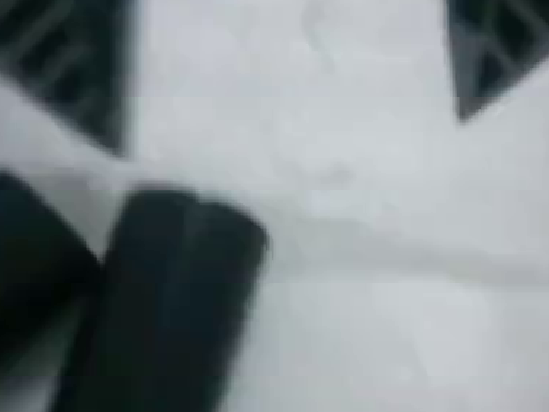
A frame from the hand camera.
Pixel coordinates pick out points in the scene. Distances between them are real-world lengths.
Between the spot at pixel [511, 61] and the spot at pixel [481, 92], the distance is 8mm.
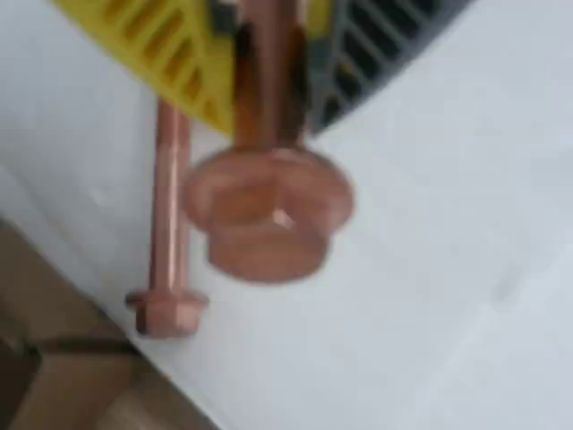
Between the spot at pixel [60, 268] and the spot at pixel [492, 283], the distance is 233mm.
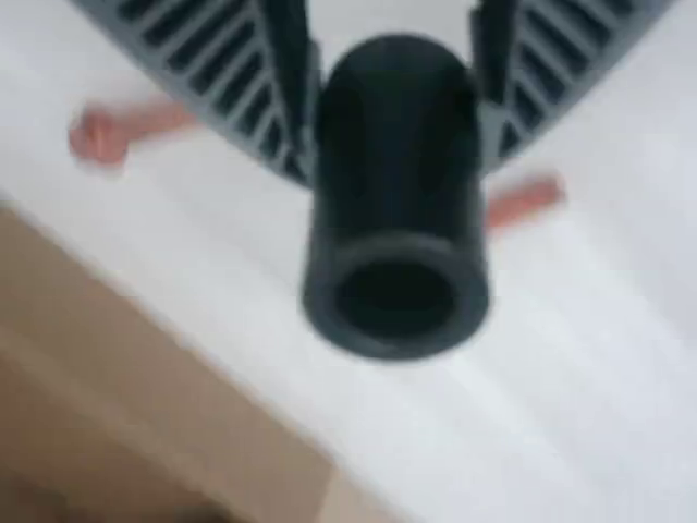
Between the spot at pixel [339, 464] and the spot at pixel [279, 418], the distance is 39mm.
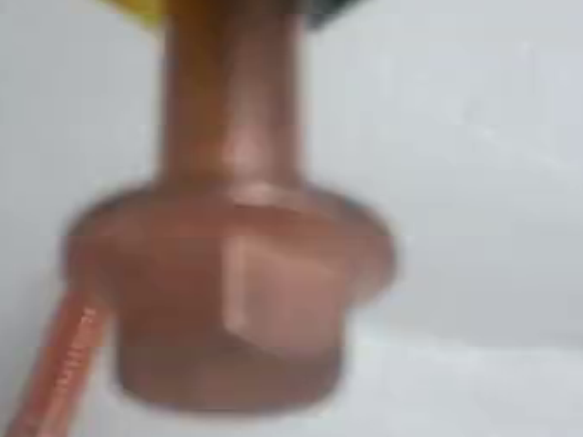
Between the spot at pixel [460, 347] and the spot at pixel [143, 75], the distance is 142mm.
